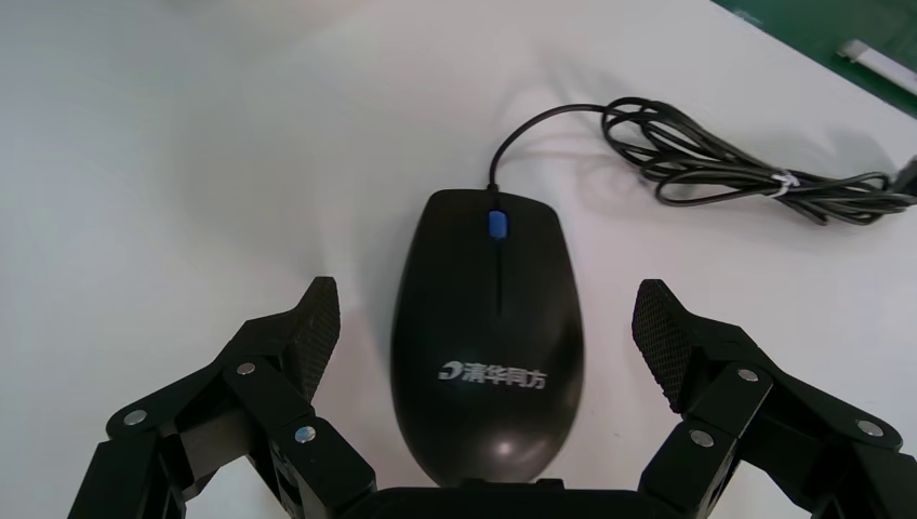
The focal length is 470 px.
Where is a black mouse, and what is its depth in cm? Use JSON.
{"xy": [488, 321], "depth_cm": 15.6}
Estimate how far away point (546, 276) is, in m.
0.17
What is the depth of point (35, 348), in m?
0.16
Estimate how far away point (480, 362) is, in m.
0.15
